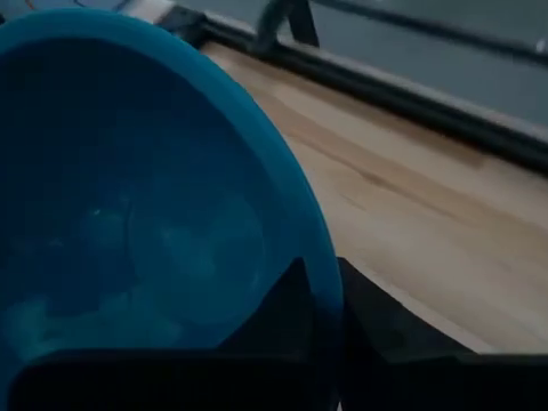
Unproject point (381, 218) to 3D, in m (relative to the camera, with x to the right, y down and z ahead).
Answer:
(0.088, 0.011, 0.302)

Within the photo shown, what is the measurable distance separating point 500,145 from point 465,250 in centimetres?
9.4

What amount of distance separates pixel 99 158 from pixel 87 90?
0.091 ft

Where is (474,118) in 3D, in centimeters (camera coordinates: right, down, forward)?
(16.9, -7.3, 30.7)

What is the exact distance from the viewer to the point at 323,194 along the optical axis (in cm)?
32.9

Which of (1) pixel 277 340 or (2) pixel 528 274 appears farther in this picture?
(2) pixel 528 274

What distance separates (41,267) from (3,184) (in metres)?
0.04

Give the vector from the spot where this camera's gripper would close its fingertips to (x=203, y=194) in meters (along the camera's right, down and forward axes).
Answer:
(-0.038, -0.023, 0.022)

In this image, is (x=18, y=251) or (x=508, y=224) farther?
(x=508, y=224)

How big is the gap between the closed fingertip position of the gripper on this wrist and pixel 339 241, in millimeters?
200

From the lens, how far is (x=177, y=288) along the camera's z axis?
142 millimetres

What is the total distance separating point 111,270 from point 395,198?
0.758 ft

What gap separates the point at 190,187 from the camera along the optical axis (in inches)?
5.20

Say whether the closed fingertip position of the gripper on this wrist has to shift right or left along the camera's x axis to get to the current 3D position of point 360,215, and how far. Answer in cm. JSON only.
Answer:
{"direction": "right", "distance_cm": 5.9}

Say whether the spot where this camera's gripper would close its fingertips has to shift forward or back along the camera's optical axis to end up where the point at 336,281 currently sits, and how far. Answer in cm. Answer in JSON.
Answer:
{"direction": "back", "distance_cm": 2.8}

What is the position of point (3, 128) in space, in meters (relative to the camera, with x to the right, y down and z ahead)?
(-0.090, -0.026, 0.125)

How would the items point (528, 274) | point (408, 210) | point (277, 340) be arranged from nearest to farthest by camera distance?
1. point (277, 340)
2. point (528, 274)
3. point (408, 210)

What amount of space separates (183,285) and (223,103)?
0.275 ft

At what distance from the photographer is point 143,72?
0.11m

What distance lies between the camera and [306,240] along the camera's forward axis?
0.08 meters

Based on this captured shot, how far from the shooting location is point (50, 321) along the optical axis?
0.15m

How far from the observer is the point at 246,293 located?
0.425 feet

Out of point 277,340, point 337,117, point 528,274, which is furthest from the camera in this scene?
point 337,117

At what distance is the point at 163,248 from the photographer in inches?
5.63

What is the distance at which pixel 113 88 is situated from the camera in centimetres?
11.6

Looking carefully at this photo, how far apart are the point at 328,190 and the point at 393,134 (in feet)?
0.26

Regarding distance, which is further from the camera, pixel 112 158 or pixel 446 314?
pixel 446 314
